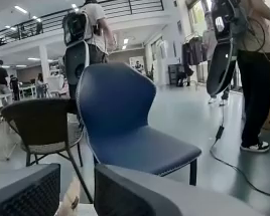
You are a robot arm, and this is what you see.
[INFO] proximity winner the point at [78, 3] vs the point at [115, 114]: point at [115, 114]
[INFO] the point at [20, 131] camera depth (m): 0.63
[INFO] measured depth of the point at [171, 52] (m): 5.58
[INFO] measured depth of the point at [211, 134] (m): 1.77
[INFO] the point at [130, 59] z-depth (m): 7.28
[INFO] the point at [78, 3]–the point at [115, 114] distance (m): 6.34
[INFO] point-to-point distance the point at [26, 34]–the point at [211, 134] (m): 7.39
